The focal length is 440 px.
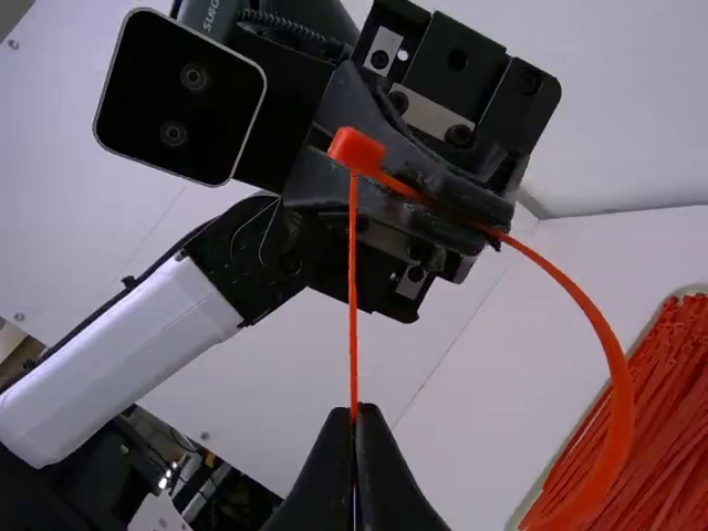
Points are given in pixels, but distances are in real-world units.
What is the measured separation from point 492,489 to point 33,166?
89.4 centimetres

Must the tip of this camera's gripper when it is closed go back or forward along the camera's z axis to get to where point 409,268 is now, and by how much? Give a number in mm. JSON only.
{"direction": "forward", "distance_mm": 73}

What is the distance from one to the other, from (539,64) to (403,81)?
55.4 cm

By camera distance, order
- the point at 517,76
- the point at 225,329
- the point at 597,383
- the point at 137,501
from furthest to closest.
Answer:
1. the point at 597,383
2. the point at 137,501
3. the point at 225,329
4. the point at 517,76

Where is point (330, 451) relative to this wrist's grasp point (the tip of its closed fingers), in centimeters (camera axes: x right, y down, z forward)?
(-0.5, -0.5, -2.4)

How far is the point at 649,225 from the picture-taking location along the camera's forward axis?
630 millimetres

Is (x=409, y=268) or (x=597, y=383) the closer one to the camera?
(x=409, y=268)

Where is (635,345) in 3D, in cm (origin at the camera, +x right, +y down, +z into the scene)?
(32.9, 8.8, 50.5)

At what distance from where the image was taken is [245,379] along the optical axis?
32.71 inches

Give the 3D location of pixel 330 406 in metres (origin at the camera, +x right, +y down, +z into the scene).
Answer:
(-0.050, 0.270, 0.861)

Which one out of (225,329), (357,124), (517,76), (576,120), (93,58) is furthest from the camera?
(93,58)

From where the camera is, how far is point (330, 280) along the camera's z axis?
0.16 metres

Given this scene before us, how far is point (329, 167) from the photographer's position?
11.8cm

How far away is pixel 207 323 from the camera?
0.25 metres

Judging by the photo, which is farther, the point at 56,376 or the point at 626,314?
the point at 626,314

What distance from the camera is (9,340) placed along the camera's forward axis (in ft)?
7.44

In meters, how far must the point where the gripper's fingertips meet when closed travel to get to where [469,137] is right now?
0.09

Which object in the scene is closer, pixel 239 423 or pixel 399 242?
pixel 399 242

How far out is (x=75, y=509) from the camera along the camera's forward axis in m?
0.28

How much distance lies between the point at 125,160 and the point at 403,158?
0.83m

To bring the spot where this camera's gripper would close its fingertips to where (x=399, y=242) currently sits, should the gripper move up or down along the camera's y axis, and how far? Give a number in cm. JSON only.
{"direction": "up", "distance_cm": 4.4}

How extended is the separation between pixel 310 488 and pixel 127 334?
230 mm

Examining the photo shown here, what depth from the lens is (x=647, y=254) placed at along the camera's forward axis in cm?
59.5

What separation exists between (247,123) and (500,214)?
0.10m

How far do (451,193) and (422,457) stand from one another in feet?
2.42

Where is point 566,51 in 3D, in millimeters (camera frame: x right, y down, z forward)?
(266, -276, 541)

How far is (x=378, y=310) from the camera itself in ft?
0.56
